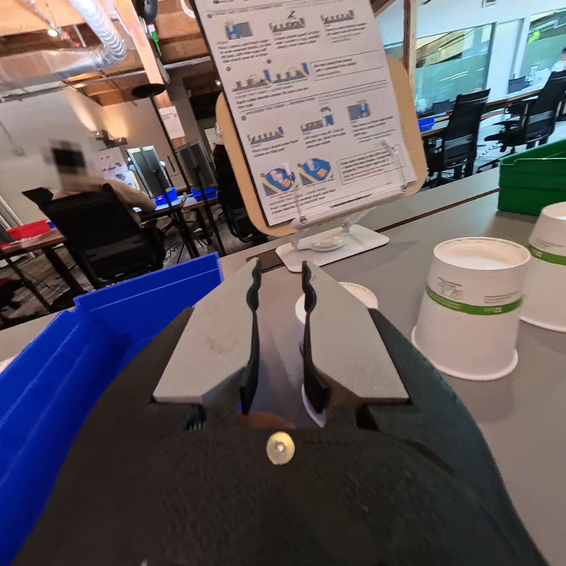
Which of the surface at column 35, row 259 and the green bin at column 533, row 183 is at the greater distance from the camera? the surface at column 35, row 259
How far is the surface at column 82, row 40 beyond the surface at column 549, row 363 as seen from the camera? 3414 mm
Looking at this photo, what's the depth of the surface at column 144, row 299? 364 mm
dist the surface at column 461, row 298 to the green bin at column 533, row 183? 438 mm
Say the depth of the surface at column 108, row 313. 357 mm
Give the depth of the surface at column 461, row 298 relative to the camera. 196 mm
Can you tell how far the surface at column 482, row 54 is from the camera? 4974 mm
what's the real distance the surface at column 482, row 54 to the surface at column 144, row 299 7977 mm
